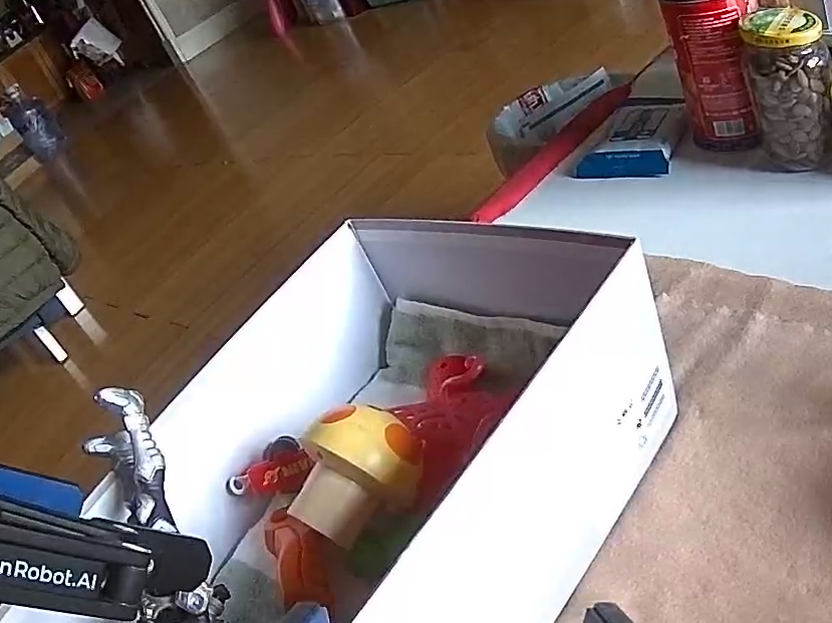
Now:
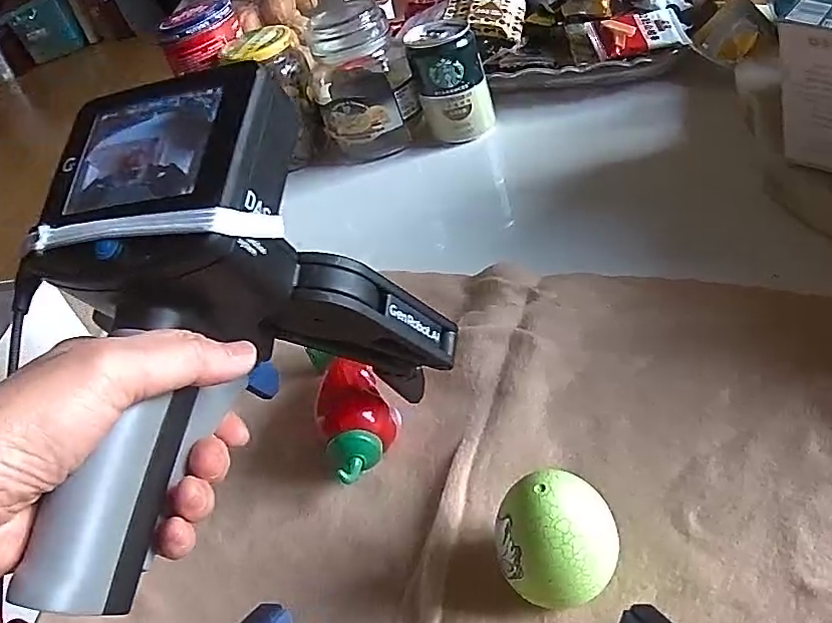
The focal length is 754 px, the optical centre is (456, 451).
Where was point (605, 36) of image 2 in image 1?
out of view
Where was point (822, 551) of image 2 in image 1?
out of view
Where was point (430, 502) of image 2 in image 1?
out of view
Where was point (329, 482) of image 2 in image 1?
out of view
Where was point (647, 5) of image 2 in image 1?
out of view
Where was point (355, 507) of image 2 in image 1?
out of view
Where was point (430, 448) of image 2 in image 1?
out of view
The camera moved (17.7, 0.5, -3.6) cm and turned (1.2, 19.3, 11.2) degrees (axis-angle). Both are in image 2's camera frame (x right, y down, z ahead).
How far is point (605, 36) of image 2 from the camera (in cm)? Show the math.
Same point in image 1: out of view, so can't triangulate
Estimated depth ≈ 53.2 cm
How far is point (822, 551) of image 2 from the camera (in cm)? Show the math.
Same point in image 1: out of view, so can't triangulate
Estimated depth ≈ 28.9 cm
